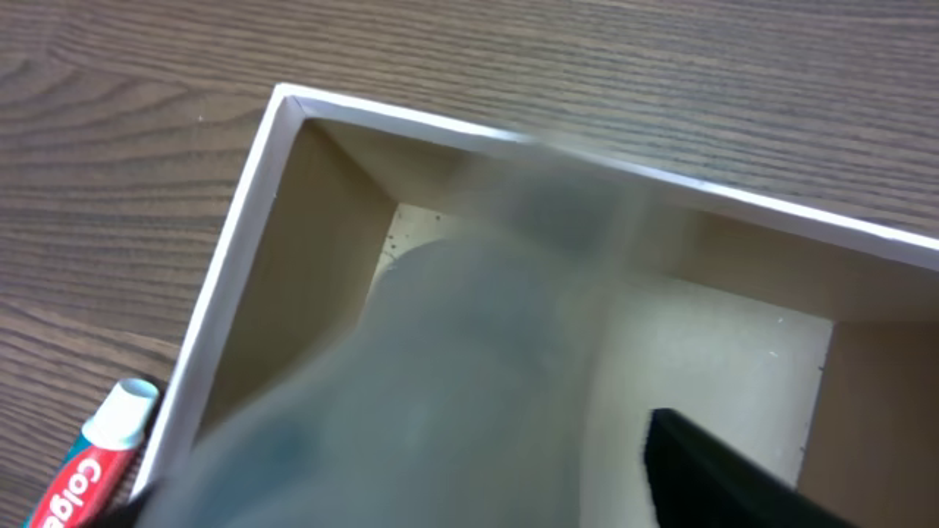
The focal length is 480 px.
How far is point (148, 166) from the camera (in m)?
0.227
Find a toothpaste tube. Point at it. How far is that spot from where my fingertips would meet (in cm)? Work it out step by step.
Where the fingertips would meet: pixel (464, 436), depth ≈ 9.5 cm
Toothpaste tube: pixel (109, 440), depth ≈ 19.0 cm
Forward = object depth − fingertip depth = 19.0 − 9.5 = 9.5 cm
Right of the fingertips ≈ -14.3 cm
Down from the fingertips ≈ 3.7 cm
Straight-line distance = √(forward² + right² + down²) = √(9.5² + (-14.3)² + 3.7²) = 17.6 cm
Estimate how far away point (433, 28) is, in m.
0.219
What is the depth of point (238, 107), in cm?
22.6
